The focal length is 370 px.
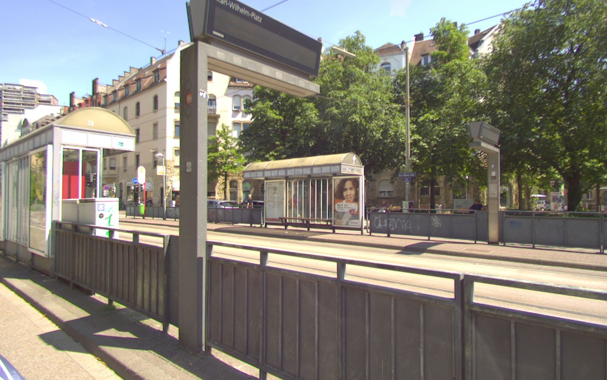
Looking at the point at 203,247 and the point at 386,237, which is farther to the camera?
the point at 386,237

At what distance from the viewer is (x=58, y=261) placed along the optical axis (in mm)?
6034

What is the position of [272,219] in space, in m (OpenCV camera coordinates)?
(-1.38, 1.27, 16.38)

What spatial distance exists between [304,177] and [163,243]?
5.81 metres

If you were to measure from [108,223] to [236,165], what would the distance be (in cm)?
4116

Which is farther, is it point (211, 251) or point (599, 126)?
point (599, 126)

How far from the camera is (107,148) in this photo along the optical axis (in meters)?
6.86

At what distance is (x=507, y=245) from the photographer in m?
10.3

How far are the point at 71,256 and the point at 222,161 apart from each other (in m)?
35.2

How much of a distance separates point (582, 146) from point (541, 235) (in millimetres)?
10822

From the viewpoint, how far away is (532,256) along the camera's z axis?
841 centimetres

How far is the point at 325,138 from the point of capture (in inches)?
1090

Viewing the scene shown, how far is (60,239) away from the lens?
5.90m

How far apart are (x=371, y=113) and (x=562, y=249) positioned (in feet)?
48.7

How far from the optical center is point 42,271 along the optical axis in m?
6.53

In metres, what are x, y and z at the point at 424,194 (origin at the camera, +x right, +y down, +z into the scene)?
(15.22, 0.53, 46.62)

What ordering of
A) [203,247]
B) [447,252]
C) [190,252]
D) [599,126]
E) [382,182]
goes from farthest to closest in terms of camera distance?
1. [382,182]
2. [599,126]
3. [203,247]
4. [190,252]
5. [447,252]

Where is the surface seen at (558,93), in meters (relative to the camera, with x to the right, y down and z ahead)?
(11.67, -4.29, 17.01)

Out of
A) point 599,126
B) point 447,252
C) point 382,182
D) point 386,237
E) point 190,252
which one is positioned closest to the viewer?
point 447,252

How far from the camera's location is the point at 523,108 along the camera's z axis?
18.5m

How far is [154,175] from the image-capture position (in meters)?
45.2

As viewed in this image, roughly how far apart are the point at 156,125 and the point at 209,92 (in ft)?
151

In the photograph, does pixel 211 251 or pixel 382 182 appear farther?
pixel 382 182
